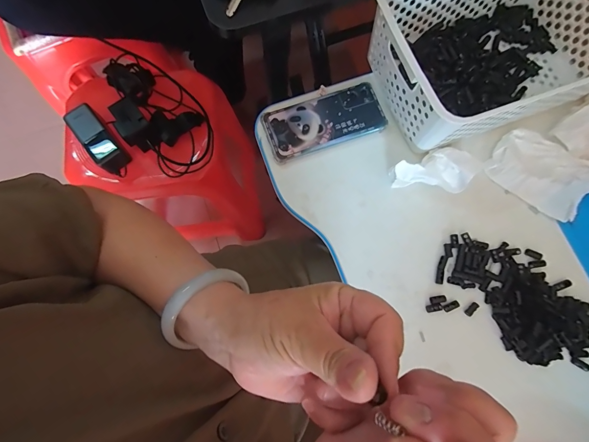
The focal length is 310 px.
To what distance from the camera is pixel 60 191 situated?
0.261m

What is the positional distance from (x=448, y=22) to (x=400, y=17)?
0.096 m

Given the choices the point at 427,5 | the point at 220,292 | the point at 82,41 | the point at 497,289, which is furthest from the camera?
the point at 82,41

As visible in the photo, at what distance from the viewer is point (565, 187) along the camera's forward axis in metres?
0.435

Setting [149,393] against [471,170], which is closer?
[149,393]

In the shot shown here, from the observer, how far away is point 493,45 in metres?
0.493

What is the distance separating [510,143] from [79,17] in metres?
0.924

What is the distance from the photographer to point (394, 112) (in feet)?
1.448

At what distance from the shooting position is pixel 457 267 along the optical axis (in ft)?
1.335

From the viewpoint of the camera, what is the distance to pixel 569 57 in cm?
48.7

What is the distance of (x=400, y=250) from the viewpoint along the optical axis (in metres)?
0.417

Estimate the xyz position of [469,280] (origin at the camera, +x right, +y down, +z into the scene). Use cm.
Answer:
(22.4, 7.6, 40.3)

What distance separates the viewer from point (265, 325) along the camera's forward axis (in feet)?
0.579

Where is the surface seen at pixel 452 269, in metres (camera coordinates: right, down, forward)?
(0.204, 0.063, 0.406)

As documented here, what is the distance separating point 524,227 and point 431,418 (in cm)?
40.3

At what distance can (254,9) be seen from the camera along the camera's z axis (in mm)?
376

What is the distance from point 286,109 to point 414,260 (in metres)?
0.271

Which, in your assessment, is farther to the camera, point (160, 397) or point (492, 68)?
point (492, 68)

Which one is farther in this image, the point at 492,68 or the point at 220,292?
the point at 492,68

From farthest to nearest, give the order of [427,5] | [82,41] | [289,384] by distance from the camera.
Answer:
[82,41] → [427,5] → [289,384]

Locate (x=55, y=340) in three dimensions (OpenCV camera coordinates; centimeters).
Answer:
(-14.0, 7.0, 17.9)

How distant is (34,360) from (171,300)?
78 mm

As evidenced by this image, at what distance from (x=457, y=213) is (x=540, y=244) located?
0.115m
